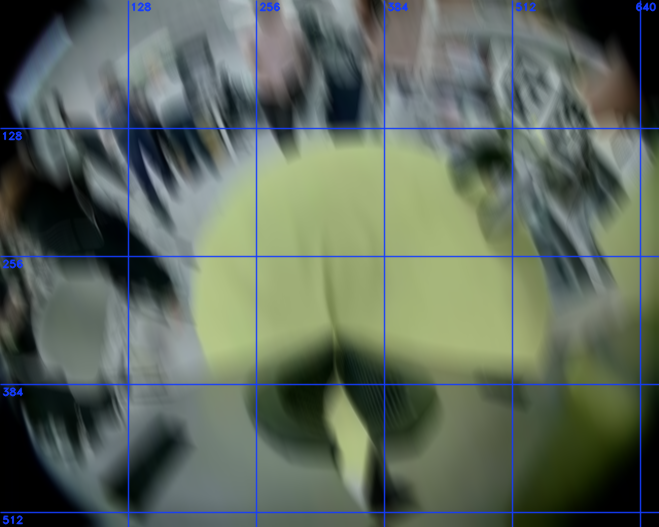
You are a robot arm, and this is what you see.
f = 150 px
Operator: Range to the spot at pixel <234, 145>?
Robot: around 1.91 m
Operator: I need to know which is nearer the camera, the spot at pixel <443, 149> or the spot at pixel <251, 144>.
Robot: the spot at pixel <443, 149>
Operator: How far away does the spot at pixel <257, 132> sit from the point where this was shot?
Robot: around 2.16 m
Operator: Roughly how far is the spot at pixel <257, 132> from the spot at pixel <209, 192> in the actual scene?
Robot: around 1.84 m
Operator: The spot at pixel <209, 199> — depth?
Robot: around 1.24 m
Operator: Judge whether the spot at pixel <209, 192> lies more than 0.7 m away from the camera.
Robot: yep
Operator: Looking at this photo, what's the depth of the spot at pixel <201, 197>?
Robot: around 1.27 m
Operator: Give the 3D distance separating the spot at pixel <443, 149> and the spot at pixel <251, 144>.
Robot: around 2.47 m
